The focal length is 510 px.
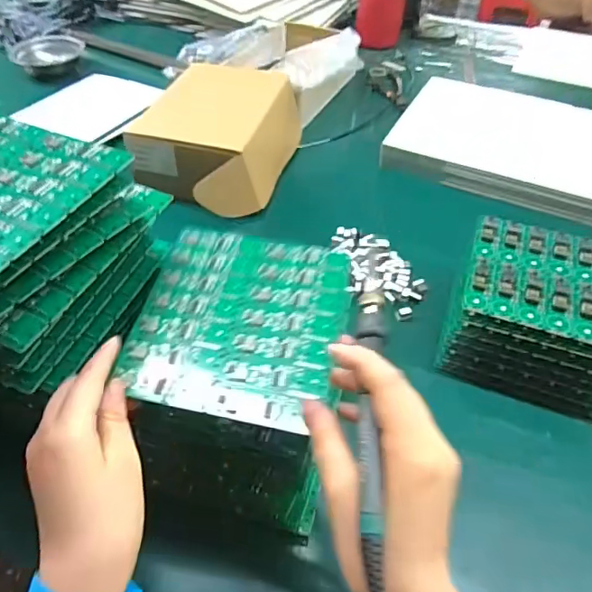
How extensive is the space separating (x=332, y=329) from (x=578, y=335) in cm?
22.0

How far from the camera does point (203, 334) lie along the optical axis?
34.6 cm

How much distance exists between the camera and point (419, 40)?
41.63 inches

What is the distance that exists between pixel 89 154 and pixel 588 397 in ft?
1.47

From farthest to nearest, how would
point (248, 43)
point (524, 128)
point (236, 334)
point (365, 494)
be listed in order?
point (248, 43) > point (524, 128) > point (236, 334) > point (365, 494)

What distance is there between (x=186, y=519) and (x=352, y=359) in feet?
0.69

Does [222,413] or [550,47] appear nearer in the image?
[222,413]

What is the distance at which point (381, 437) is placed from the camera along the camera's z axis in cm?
26.6

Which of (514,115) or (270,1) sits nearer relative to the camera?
(514,115)

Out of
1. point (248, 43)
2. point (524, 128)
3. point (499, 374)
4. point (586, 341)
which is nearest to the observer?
point (586, 341)

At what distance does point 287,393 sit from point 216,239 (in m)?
0.15

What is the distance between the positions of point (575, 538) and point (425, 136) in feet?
1.64

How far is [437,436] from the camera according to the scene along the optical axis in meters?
0.28

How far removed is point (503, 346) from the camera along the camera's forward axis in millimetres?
466

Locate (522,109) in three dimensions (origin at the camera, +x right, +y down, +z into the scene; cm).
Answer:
(32.2, -26.8, 74.9)

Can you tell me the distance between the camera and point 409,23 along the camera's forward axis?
1.03 m

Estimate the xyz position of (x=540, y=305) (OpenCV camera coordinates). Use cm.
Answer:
(20.4, 0.7, 45.1)

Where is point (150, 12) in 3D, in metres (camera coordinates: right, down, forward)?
(-0.316, -0.613, 1.059)

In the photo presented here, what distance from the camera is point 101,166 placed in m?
0.31

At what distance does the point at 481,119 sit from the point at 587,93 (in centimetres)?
29.8

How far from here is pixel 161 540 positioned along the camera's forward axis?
387mm

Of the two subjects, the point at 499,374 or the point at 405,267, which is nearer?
the point at 499,374

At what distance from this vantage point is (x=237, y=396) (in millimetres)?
316
